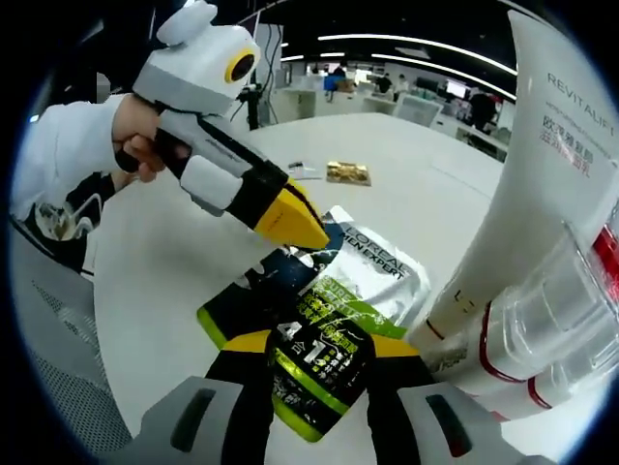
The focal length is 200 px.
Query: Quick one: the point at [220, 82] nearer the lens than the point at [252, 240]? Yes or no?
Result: Yes.
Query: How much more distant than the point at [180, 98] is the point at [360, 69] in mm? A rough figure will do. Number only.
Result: 3210
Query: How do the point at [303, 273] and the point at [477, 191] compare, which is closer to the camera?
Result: point at [303, 273]
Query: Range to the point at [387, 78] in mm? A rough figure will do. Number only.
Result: 3241
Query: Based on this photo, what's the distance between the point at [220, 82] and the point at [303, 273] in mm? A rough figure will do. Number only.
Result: 150
